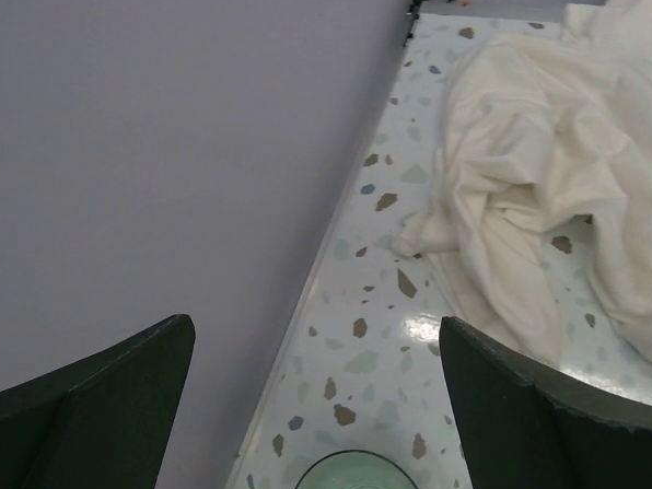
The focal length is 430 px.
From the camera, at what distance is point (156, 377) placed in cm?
11.7

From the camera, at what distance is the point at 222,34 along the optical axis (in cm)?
29.0

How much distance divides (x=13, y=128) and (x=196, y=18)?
12.8 cm

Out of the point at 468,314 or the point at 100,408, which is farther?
the point at 468,314

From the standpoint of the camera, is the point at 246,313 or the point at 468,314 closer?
the point at 468,314

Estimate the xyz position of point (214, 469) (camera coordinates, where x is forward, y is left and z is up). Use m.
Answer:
(0.422, 0.111, -0.225)

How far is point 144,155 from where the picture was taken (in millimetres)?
262

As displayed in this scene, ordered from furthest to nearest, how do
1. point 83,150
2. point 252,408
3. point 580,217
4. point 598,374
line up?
point 252,408, point 580,217, point 598,374, point 83,150

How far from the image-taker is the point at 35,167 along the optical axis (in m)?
0.209

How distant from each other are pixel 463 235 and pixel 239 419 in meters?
0.292

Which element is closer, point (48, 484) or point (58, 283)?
point (48, 484)

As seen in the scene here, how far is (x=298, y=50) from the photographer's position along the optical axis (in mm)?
368

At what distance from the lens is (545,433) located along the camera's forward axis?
2.87 inches

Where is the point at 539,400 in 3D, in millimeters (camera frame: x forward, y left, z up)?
(76, -39, -29)

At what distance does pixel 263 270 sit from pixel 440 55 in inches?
12.52

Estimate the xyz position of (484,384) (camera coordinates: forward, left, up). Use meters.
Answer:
(0.103, -0.039, -0.035)

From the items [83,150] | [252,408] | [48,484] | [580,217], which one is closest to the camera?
[48,484]

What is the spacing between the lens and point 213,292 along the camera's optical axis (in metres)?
0.355

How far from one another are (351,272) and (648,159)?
0.283 meters

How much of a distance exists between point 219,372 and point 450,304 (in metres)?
0.222

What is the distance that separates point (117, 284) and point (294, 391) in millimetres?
211

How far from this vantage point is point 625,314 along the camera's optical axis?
33.5 cm

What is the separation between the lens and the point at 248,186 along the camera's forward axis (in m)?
0.359
